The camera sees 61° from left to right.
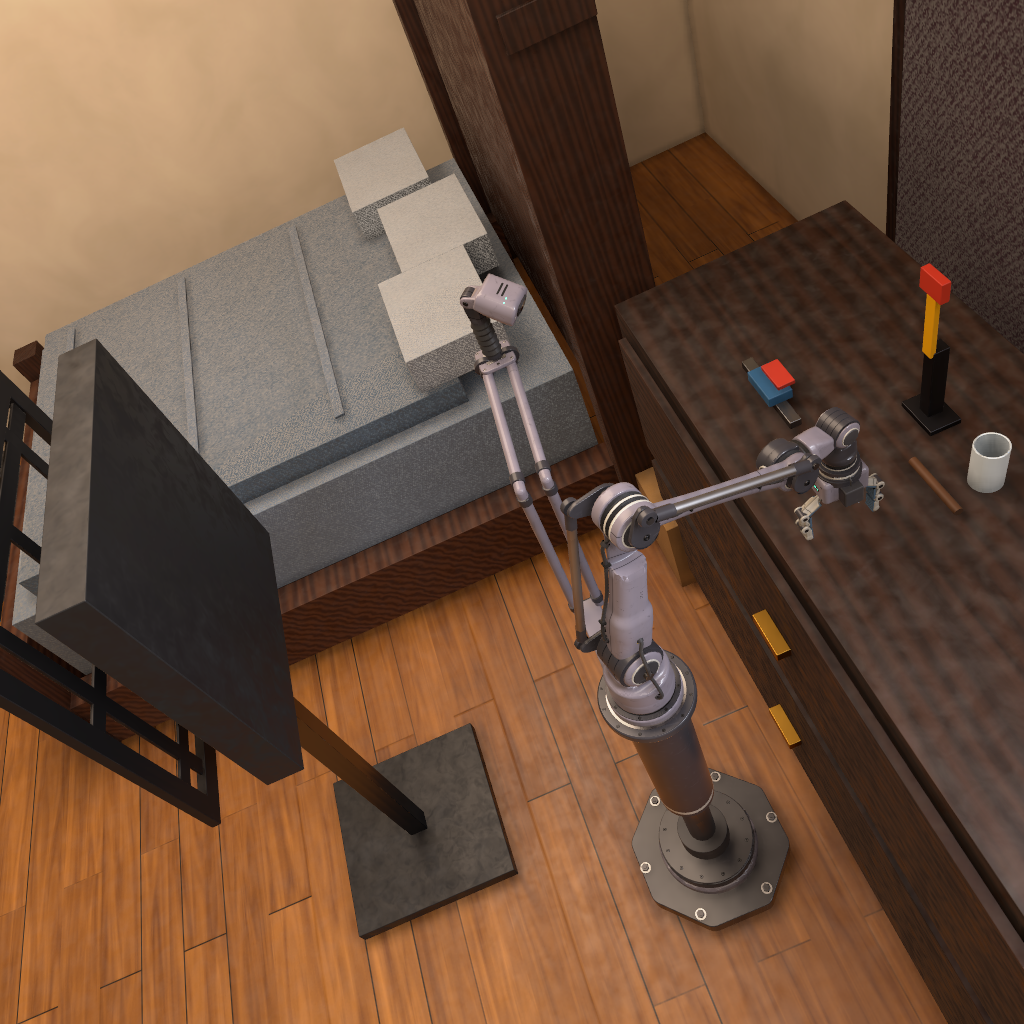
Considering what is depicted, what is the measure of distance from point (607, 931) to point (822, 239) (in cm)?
169.9

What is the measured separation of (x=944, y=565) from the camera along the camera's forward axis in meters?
1.408

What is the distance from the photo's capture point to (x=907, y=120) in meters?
2.285

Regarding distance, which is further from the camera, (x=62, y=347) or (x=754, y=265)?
(x=62, y=347)

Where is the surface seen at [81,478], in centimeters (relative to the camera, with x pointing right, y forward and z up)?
(-59.4, 120.6, 4.6)

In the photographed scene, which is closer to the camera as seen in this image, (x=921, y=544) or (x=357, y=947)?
(x=921, y=544)

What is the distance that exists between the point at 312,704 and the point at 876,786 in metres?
1.820

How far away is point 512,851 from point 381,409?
124.6 centimetres

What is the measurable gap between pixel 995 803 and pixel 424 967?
1538 millimetres

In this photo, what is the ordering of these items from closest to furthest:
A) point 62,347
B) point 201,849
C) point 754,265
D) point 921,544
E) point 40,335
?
1. point 921,544
2. point 754,265
3. point 201,849
4. point 62,347
5. point 40,335

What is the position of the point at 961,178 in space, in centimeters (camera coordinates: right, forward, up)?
(111.7, 217.2, 82.8)

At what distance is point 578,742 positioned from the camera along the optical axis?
2435mm

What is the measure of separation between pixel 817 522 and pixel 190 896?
2.065m

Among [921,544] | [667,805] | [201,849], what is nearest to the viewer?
[921,544]

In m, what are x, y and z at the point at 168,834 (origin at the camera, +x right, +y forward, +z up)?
(-1.042, 2.652, -0.978)

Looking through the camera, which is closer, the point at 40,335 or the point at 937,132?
the point at 937,132

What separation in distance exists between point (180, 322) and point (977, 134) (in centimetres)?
244.6

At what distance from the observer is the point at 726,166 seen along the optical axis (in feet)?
12.511

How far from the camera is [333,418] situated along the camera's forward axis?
2483 millimetres

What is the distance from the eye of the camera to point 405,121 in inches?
141.24

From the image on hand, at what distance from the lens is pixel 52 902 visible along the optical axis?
2.632 m

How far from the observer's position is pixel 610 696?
4.829 feet

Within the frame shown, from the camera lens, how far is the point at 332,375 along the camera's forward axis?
101.71 inches
